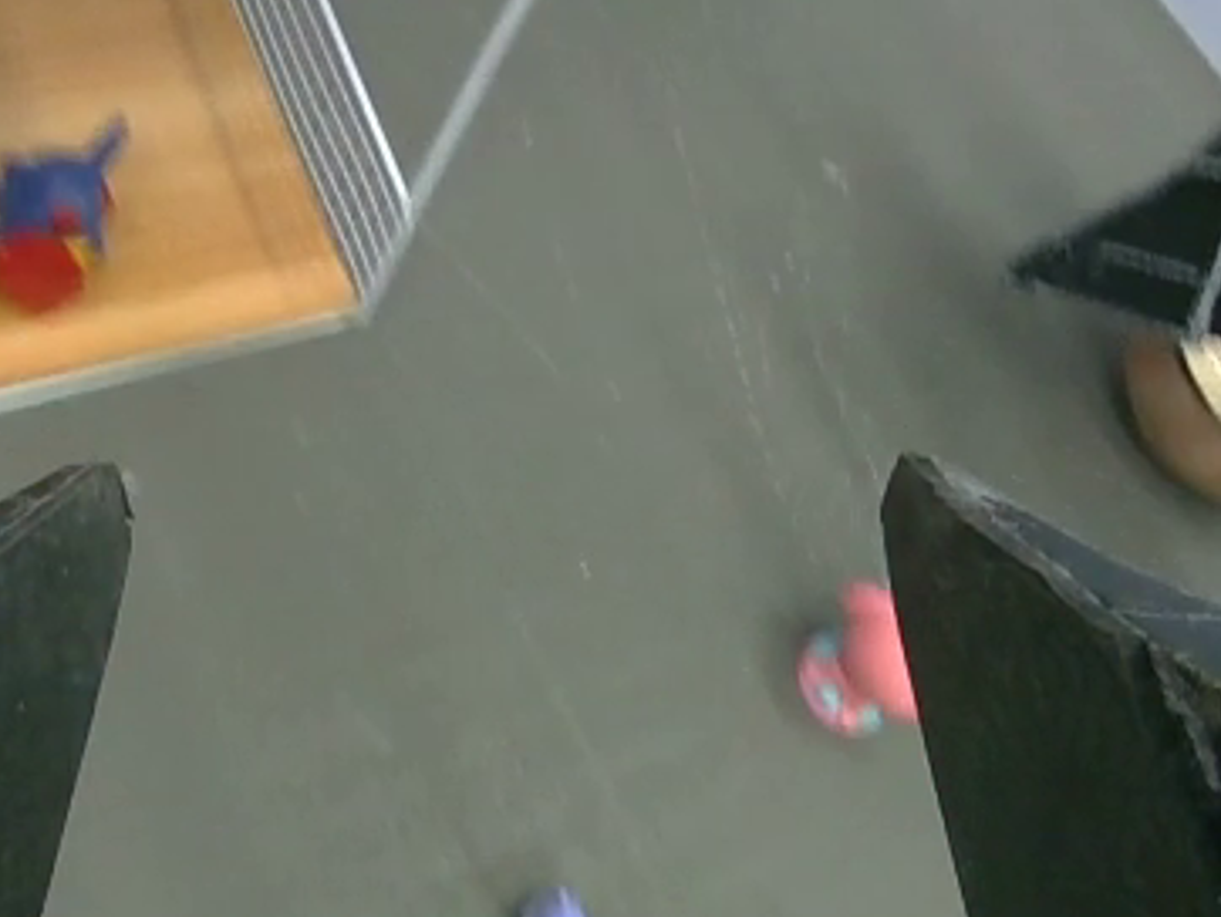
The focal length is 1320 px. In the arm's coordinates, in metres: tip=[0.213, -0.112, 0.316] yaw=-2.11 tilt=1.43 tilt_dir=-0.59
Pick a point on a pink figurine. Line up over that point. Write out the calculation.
Pink figurine: pixel (851, 672)
Where the gripper would land: (171, 884)
Gap right in the image ≈ 0.233 m
Gap up in the image ≈ 0.082 m
Image right, in the arm's axes = (cos(yaw), sin(yaw)) = (cos(-2.11), sin(-2.11)) = (-0.513, -0.858)
Image up, in the arm's axes = (-sin(yaw), cos(yaw)) = (0.858, -0.513)
Move = gap right × image right + gap up × image up = 0.233 × (-0.513, -0.858) + 0.082 × (0.858, -0.513) = (-0.049, -0.242) m
Target = tip + move = (0.213, -0.112) + (-0.049, -0.242) = (0.164, -0.354) m
Length of the move = √((-0.049)² + (-0.242)²) = 0.247 m
Lined up before the move (within 0.02 m)? 0.247 ≥ 0.02, so no
